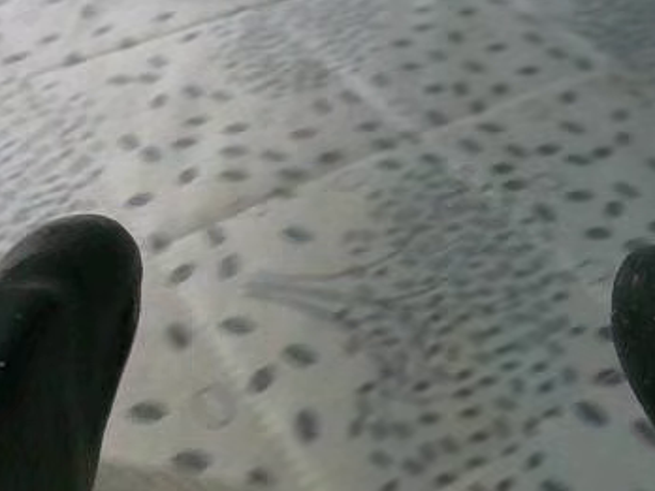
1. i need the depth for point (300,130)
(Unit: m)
About 0.263 m
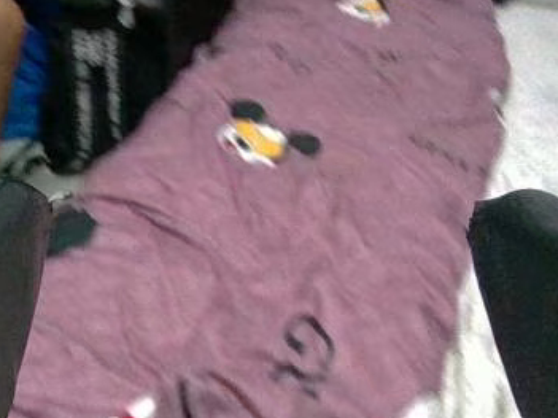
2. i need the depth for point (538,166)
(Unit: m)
About 0.825 m
